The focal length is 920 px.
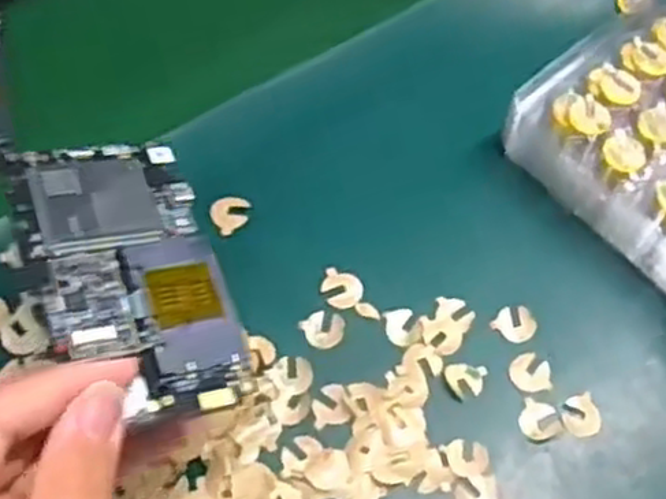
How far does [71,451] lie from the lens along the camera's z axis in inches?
10.75

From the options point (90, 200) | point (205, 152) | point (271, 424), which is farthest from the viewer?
point (205, 152)

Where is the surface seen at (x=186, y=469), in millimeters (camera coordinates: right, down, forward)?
(-59, 90, 375)

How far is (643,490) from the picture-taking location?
1.255 feet

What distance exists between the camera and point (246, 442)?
38.3 centimetres

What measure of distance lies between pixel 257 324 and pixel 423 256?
84 millimetres

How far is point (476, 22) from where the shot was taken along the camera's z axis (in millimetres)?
492

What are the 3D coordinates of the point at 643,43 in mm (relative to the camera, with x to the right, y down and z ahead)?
(153, -101, 446)

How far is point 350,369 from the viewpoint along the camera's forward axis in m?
0.40

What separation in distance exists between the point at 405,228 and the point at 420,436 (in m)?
0.10

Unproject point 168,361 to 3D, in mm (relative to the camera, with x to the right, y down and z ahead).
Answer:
(-55, 38, 315)

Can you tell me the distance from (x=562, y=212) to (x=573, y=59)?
0.08 m

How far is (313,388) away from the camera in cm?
39.7

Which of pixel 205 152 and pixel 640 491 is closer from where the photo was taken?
pixel 640 491

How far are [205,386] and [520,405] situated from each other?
150 mm

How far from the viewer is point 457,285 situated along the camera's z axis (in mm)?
424

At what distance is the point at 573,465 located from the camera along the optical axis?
385mm

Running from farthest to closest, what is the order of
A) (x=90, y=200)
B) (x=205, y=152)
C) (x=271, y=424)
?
1. (x=205, y=152)
2. (x=271, y=424)
3. (x=90, y=200)

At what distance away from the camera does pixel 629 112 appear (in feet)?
1.41

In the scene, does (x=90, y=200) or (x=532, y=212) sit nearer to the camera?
(x=90, y=200)

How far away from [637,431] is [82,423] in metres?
0.24

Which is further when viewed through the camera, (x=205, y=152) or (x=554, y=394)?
(x=205, y=152)

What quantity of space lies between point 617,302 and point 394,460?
0.13m
